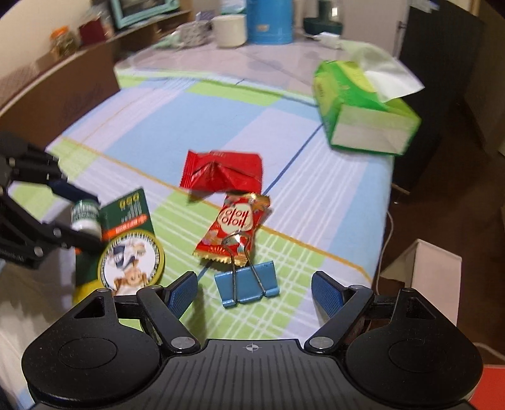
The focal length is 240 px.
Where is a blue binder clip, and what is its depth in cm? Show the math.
Position in the image: (246, 284)
Opposite edges: (234, 232), (251, 301)
Apparent size = sqrt((251 - 234)**2 + (301 - 232)**2) = 71 px
Actual size ~ 5.4 cm
Depth = focal length * actual size / apparent size = 240 * 5.4 / 71 = 18.3 cm
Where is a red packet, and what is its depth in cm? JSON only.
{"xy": [220, 172], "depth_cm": 21.3}
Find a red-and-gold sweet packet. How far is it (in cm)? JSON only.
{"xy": [233, 227], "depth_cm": 18.7}
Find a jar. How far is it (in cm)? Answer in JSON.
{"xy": [84, 214], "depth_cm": 18.1}
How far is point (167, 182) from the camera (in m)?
0.254
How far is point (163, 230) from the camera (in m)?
0.219
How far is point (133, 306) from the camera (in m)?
0.081
